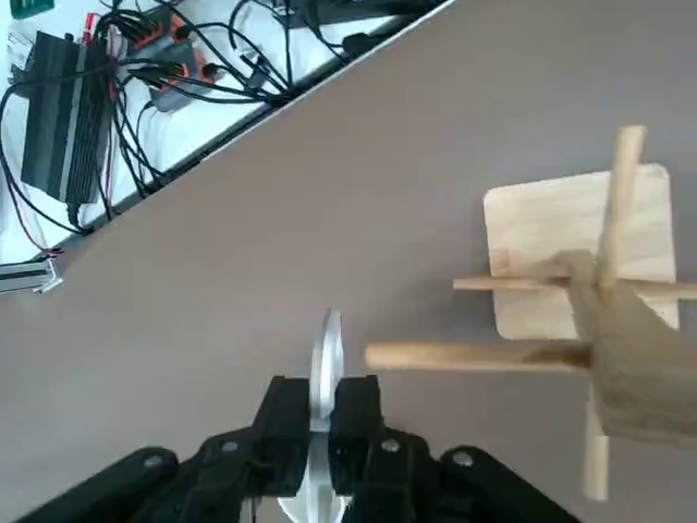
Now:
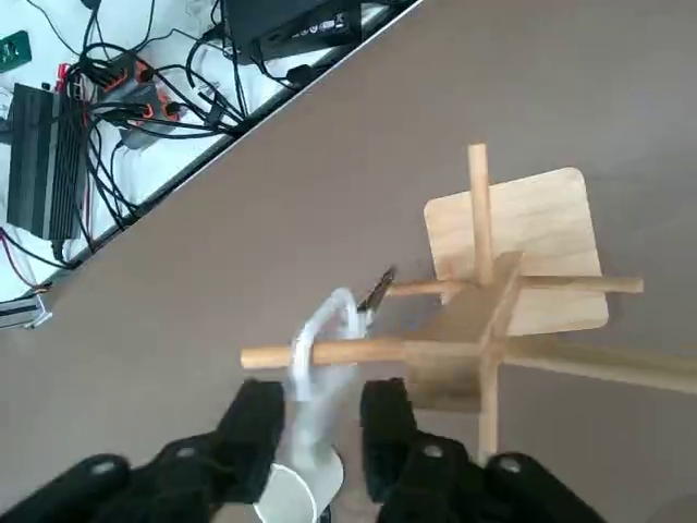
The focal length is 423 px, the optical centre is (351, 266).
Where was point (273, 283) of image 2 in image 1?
[307, 265]
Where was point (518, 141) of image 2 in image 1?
[596, 131]
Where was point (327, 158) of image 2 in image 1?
[378, 136]
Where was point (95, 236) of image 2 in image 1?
[113, 203]
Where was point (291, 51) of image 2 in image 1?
[349, 17]
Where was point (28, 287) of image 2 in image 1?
[39, 250]
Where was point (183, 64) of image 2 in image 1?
[226, 23]
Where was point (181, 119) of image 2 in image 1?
[218, 82]
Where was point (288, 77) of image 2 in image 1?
[343, 45]
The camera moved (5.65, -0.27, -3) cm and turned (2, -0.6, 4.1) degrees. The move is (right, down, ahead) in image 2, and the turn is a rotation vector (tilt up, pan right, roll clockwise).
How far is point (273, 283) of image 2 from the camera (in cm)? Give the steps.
Match in image 1: (307, 265)
Lens distortion: small
Without the rotation = (307, 265) rotated by (-2, 0.6, -4.1) degrees = (312, 283)
Shift in x = 312 - 273 = 39 px
Pixels from centre = 312 - 351 = -39 px
Depth = (focal length · move right - pixels from centre · move ahead) / shift = (423 · 5.65 - (-39) · (-3)) / 39 = (2389.95 - 117) / 39 = 2272.95 / 39 = 58.3 cm
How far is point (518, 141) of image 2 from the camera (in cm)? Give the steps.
Match in image 1: (596, 131)
Lens distortion: small
Without the rotation = (596, 131) rotated by (-2, 0.6, -4.1) degrees = (589, 129)
Shift in x = 589 - 518 = 71 px
Pixels from centre = 589 - 351 = 238 px
Depth = (focal length · move right - pixels from centre · move ahead) / shift = (423 · 5.65 - 238 · (-3)) / 71 = (2389.95 - (-714)) / 71 = 3103.95 / 71 = 43.7 cm
